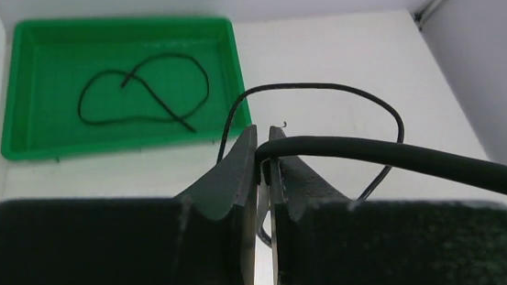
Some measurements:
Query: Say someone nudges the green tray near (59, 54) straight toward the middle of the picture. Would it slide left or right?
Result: Right
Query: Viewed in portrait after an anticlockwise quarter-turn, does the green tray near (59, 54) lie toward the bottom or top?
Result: Bottom
